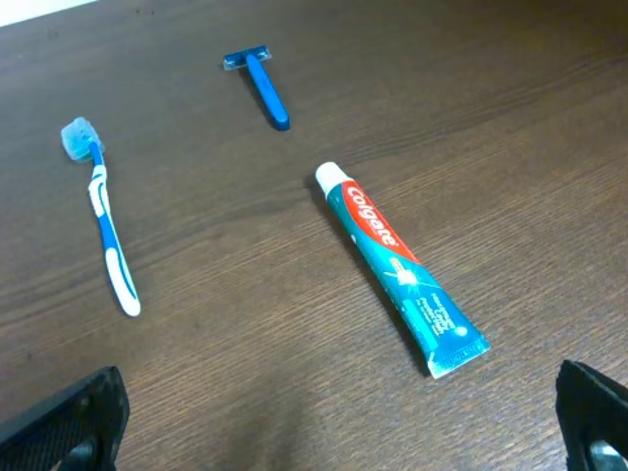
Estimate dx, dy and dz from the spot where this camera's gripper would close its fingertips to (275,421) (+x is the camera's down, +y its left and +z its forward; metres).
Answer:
(0.053, 0.021, 0.105)

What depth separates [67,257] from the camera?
0.272 m

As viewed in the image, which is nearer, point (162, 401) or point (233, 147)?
point (162, 401)

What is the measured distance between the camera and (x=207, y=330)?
0.761 feet

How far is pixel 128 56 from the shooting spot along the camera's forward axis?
0.420m

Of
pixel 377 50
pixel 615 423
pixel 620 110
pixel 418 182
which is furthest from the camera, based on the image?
pixel 377 50

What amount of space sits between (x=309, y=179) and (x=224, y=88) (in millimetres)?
141

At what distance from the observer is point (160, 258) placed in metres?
0.264

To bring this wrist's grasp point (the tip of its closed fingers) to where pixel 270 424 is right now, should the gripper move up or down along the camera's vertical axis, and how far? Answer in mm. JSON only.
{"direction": "down", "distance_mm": 54}

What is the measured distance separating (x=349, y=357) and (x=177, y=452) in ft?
0.299

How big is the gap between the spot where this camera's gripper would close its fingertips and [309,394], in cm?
11.9

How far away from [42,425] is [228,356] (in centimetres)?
15.2

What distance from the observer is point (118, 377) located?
0.320ft

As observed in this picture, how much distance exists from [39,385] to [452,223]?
24.6 centimetres

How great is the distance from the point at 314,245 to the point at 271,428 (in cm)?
10.6

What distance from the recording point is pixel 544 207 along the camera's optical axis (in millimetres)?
263

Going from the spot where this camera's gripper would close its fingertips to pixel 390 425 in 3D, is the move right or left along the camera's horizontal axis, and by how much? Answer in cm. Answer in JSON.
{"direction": "right", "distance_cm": 3.2}

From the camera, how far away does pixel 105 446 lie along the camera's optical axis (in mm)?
91

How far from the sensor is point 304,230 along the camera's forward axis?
26.8cm

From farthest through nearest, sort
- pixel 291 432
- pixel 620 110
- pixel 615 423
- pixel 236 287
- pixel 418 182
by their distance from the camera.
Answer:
pixel 620 110, pixel 418 182, pixel 236 287, pixel 291 432, pixel 615 423

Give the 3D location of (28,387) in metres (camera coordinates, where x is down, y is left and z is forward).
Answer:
(0.078, 0.146, 0.221)

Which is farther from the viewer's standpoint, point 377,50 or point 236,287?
point 377,50

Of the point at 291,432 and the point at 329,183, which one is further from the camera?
the point at 329,183

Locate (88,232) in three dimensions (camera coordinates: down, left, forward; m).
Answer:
(-0.002, 0.148, 0.284)

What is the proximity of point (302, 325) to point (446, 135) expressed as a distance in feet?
0.593

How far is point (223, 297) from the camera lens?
0.800 ft

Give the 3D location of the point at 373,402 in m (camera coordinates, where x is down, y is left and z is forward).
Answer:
(0.079, -0.028, 0.201)
